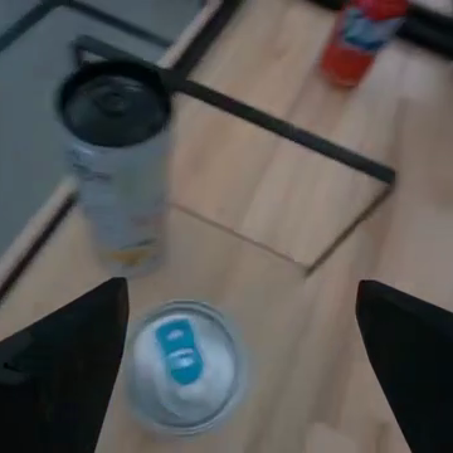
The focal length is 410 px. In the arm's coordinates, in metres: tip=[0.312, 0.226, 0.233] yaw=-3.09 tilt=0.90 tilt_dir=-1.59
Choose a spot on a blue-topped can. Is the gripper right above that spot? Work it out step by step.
Blue-topped can: at (178, 365)
Going straight down, the gripper lands at: (228, 360)
Offset right in the picture ≈ -0.020 m
Offset up in the picture ≈ -0.003 m
Picture right, in the arm's axes = (cos(yaw), sin(yaw)) = (cos(-3.09), sin(-3.09)) = (-0.999, -0.052)
Picture up, in the arm's axes = (-sin(yaw), cos(yaw)) = (0.052, -0.999)
Move = offset right * picture right + offset up * picture up = -0.020 * (-0.999, -0.052) + (-0.003) * (0.052, -0.999) = (0.020, 0.004) m
New position = tip + move = (0.312, 0.226) + (0.020, 0.004) = (0.332, 0.230) m
Length of the move = sqrt(0.020^2 + 0.004^2) = 0.02040 m
Lined up (within 0.02 m)? 0.02040 >= 0.02, so no
